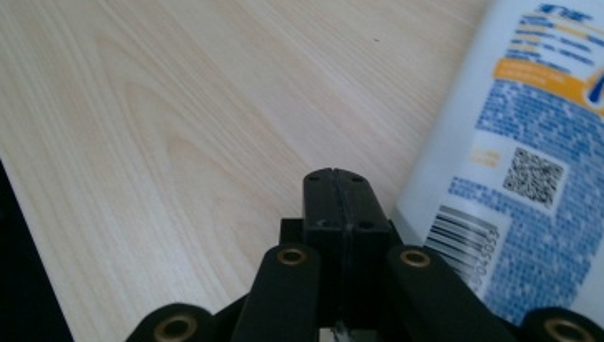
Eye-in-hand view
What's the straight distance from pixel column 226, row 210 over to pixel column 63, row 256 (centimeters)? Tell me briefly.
Pixel column 226, row 210 and pixel column 63, row 256 sit about 6.8 cm from each other.

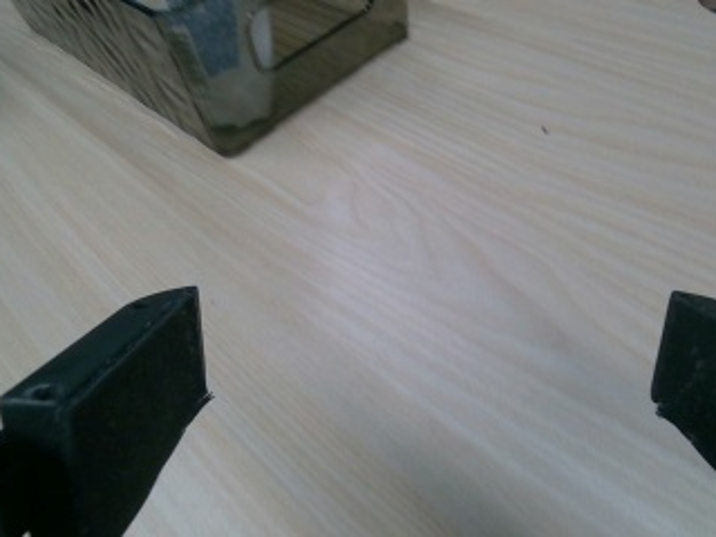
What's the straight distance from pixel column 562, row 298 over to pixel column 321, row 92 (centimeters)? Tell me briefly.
Pixel column 562, row 298 and pixel column 321, row 92 sit about 17.8 cm from each other.

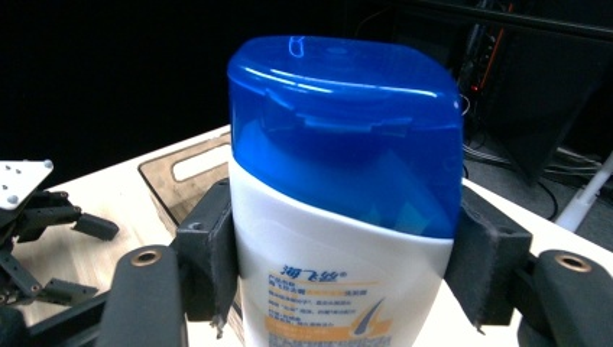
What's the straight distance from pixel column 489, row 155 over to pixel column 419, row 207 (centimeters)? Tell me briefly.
Pixel column 489, row 155 and pixel column 419, row 207 sit about 189.4 cm from each other.

